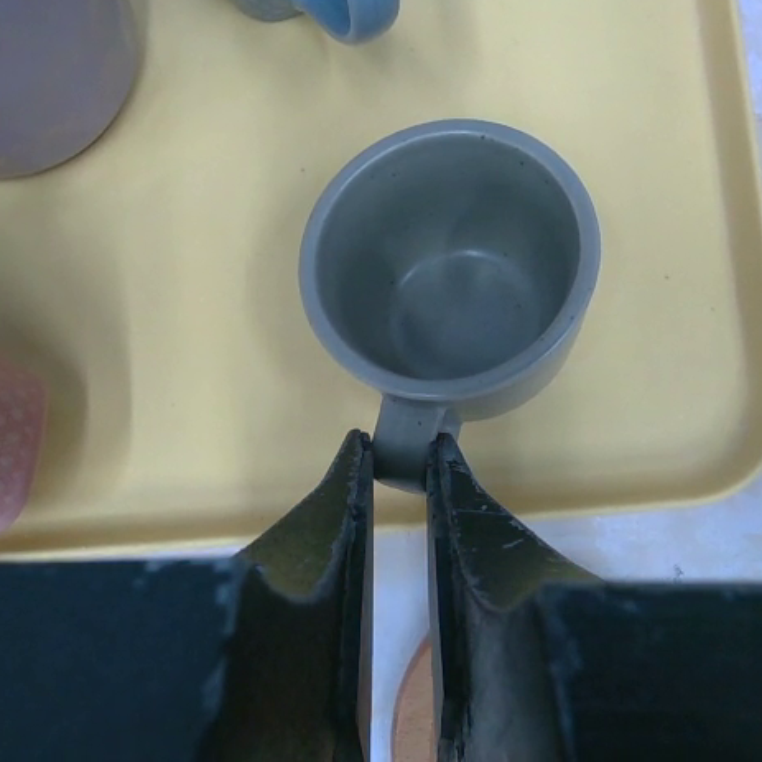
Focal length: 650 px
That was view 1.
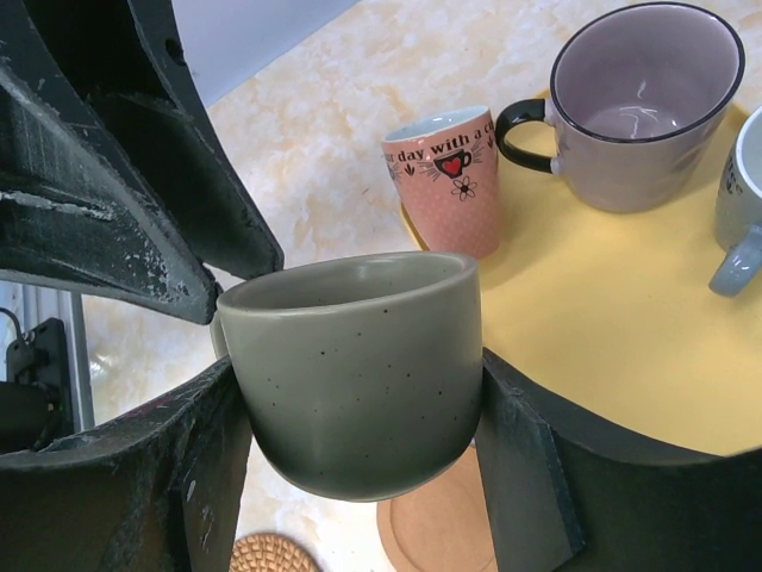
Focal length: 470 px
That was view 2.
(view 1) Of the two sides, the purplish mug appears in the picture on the left.
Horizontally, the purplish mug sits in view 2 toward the right.
